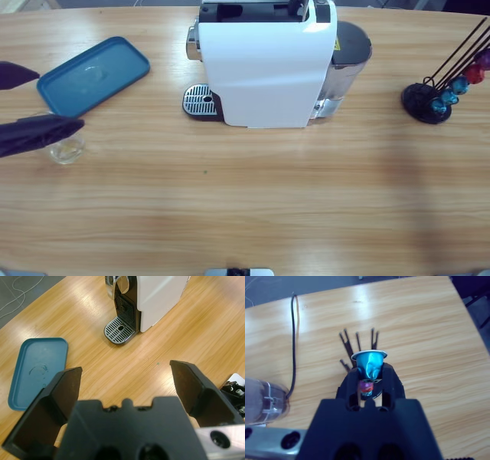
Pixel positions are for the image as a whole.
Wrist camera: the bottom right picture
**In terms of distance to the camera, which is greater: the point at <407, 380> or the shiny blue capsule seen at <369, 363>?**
point at <407, 380>

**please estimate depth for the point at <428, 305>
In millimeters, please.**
391

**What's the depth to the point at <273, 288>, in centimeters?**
139.2

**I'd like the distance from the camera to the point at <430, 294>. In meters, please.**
0.403

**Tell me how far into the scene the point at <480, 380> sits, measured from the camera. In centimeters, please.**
32.6

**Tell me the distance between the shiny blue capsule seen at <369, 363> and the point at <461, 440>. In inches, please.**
13.7

